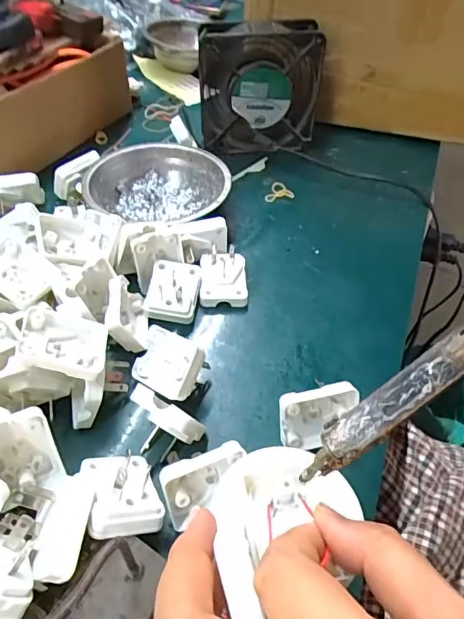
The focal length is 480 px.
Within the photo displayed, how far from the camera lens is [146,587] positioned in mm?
226

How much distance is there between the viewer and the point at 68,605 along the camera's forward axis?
18.0cm

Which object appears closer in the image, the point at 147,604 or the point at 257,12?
the point at 147,604

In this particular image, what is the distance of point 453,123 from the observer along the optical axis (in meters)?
0.53

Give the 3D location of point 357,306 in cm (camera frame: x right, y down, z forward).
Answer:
(9.9, -0.2, 37.8)

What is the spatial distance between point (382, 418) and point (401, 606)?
0.193 ft

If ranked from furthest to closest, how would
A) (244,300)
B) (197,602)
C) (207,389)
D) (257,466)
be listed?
(244,300)
(207,389)
(257,466)
(197,602)

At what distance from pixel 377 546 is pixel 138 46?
698mm

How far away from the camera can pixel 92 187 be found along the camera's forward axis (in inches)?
16.44

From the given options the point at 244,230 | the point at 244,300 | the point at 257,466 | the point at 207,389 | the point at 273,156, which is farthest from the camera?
the point at 273,156

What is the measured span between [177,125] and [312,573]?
45.4 cm

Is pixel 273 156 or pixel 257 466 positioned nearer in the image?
pixel 257 466

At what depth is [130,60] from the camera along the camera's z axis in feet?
2.15

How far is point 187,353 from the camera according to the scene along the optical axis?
307mm

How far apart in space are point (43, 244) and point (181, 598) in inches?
10.48

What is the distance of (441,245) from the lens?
1.725ft

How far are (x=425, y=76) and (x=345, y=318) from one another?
0.30m

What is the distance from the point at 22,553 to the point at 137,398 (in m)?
0.09

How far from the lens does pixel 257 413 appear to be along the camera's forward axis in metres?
0.31

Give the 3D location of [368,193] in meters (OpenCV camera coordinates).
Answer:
(0.135, -0.115, 0.473)

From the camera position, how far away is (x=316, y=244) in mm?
426

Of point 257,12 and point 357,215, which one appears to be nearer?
point 357,215

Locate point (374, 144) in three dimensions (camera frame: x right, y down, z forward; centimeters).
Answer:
(16.3, -18.8, 54.6)
